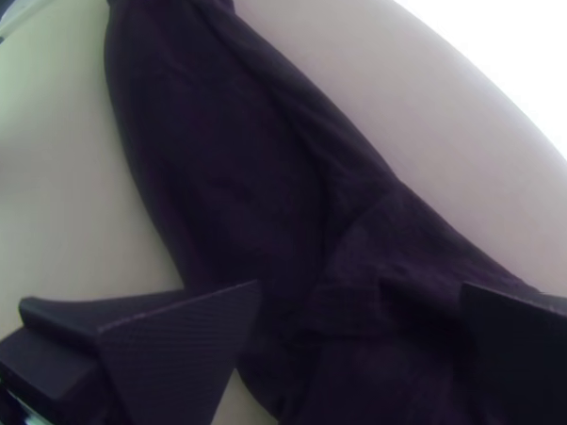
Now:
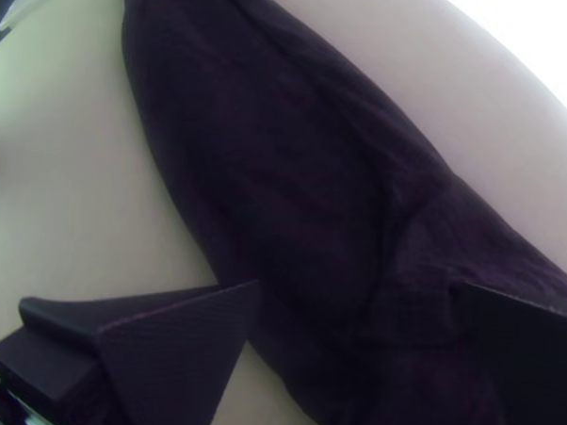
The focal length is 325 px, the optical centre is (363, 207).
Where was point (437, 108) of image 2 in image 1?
[389, 119]
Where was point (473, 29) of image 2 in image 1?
[433, 40]
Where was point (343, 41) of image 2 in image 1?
[304, 57]
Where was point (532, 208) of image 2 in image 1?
[482, 212]
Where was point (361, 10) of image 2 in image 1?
[324, 26]
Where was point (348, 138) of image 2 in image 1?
[300, 149]
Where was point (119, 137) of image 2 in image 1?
[99, 149]
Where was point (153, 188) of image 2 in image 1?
[128, 196]
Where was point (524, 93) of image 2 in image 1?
[481, 101]
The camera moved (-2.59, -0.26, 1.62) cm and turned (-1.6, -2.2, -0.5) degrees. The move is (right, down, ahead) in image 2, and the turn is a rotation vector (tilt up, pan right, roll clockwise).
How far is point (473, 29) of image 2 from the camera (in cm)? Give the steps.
Match in image 1: (433, 40)
Lens distortion: too large to triangulate
Depth ≈ 30.0 cm
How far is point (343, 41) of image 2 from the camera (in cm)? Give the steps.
Match in image 1: (304, 57)
Lens distortion: too large to triangulate
Depth ≈ 26.0 cm
